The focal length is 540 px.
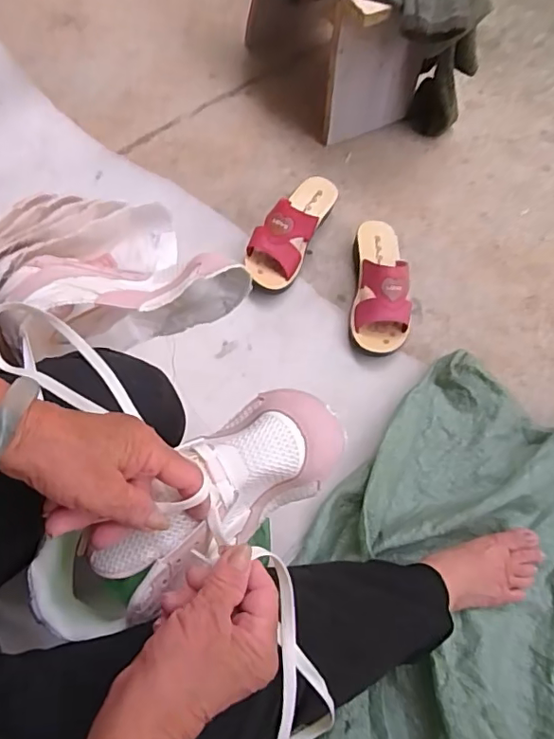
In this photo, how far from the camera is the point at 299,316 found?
844 mm

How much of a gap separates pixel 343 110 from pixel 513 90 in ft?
1.227

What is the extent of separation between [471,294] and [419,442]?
274 mm

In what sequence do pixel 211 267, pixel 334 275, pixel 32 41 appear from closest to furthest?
pixel 211 267, pixel 334 275, pixel 32 41

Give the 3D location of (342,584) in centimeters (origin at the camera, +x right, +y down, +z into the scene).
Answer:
(5.6, 19.0, 46.2)

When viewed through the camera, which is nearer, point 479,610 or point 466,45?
point 479,610

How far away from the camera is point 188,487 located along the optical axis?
31.6cm

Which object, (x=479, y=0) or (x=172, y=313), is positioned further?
(x=479, y=0)

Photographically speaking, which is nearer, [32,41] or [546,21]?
[32,41]

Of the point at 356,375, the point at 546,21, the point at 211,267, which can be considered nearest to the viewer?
the point at 211,267

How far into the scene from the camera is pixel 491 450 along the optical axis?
74.9cm

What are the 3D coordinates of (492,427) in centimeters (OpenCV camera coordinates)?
(28.6, 8.4, 75.9)

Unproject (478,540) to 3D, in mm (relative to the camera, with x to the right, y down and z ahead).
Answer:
(250, 219, 689)

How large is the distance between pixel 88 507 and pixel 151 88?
3.168ft

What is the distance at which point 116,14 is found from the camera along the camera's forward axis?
115.3 cm

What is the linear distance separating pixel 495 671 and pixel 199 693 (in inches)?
21.51

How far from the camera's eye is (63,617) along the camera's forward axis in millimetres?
333

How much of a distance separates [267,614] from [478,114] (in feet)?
3.420

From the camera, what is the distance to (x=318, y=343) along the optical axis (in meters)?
0.828

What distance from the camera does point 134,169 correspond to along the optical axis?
0.941 m

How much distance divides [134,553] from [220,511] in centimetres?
6.2

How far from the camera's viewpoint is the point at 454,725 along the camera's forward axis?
55.2cm

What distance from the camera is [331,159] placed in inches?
38.71
